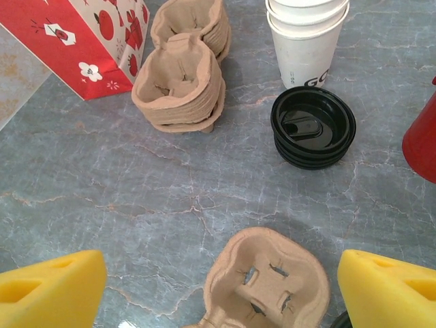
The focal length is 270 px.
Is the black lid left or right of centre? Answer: Right.
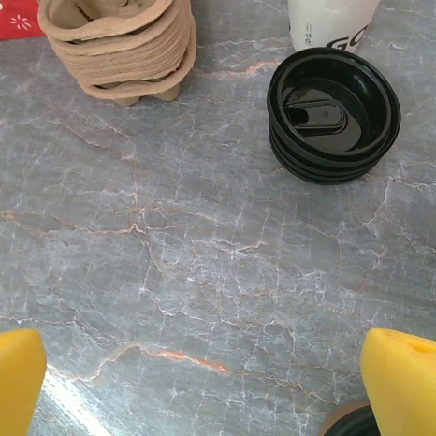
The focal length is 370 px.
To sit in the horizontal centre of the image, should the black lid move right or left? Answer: Left.
